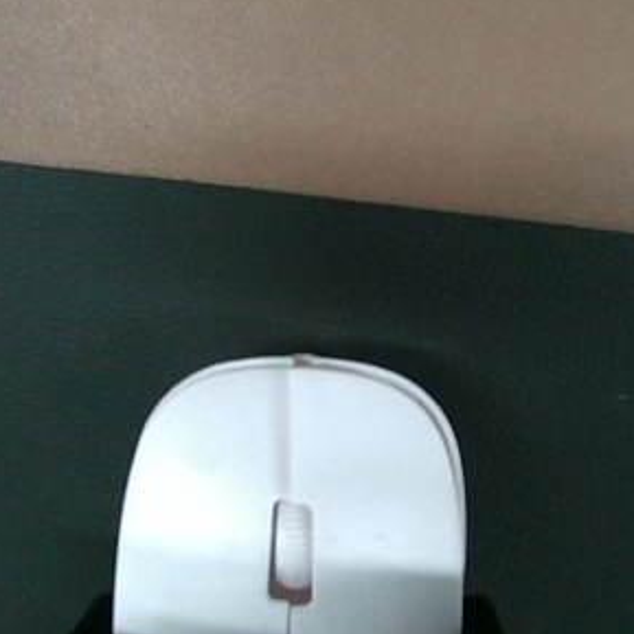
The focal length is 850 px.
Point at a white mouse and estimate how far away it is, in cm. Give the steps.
Position in the image: (290, 571)
Edges: (115, 608), (459, 608)
Span in the image = 459 − 115 = 344 px
True span ≈ 5.4 cm
Depth = focal length × true span / span in the image = 850 × 5.4 / 344 = 13.3 cm
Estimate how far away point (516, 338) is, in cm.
16.8
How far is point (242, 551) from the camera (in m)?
0.13
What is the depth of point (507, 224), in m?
0.16
